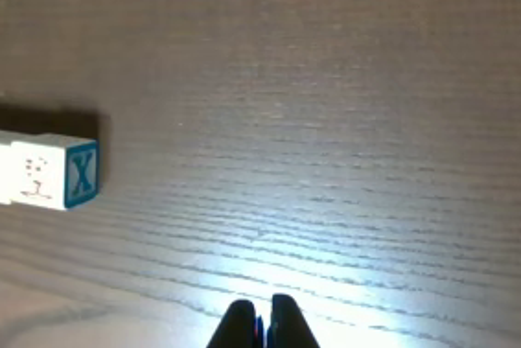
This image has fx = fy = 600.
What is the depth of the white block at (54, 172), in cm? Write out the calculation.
Physical span ~ 3.9 cm
Endpoints: (13, 172), (96, 172)
Span in pixels = 96 - 13 = 83 px
Depth = focal length * physical span / span in pixels = 600 * 3.9 / 83 = 28.2 cm
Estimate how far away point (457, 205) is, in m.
0.254
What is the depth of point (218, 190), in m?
0.288
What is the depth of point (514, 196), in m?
0.247
